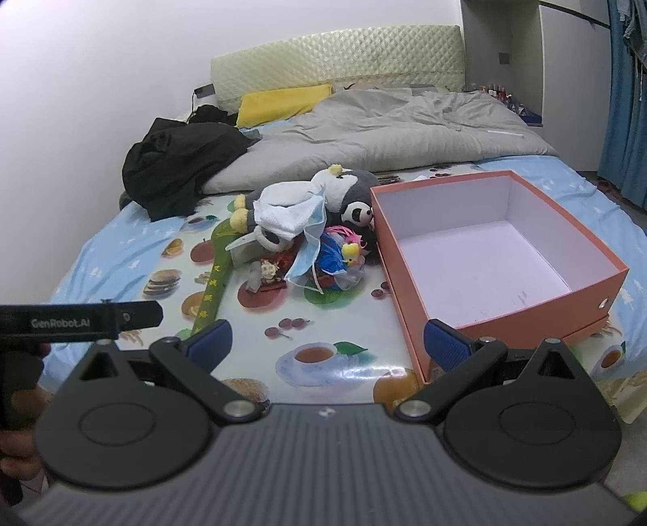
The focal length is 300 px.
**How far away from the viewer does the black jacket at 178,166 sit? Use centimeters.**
85.8 cm

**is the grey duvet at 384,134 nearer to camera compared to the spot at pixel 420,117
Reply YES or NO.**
YES

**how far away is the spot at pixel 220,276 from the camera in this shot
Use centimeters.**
54.0 cm

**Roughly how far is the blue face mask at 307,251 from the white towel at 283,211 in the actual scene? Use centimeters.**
9.4 cm

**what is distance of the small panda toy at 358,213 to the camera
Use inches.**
21.3 in

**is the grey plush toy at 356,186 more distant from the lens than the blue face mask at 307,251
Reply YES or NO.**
YES

